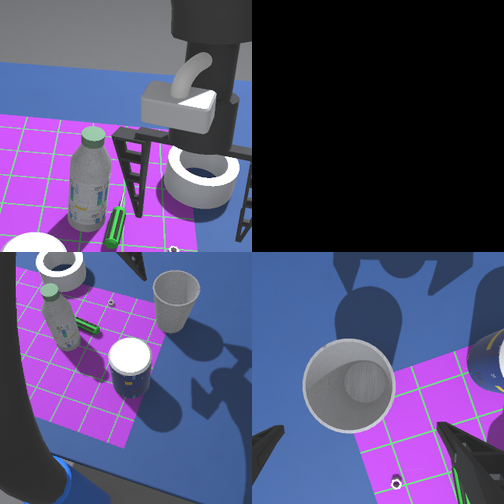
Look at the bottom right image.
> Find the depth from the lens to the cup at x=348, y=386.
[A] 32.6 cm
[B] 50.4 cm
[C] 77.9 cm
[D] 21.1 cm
A
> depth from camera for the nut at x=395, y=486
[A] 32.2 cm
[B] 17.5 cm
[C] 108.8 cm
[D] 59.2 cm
A
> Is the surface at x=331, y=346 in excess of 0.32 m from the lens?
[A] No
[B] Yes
A
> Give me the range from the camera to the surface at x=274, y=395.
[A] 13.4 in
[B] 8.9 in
A
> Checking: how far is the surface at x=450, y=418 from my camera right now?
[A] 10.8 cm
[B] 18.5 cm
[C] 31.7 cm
C
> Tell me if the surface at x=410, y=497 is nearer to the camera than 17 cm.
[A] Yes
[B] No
B
